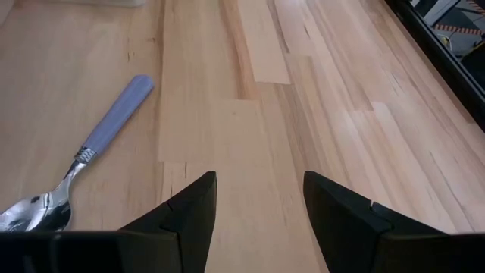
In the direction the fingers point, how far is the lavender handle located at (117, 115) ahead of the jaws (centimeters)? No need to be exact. approximately 9 cm
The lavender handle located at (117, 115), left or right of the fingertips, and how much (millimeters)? 108 mm to the left
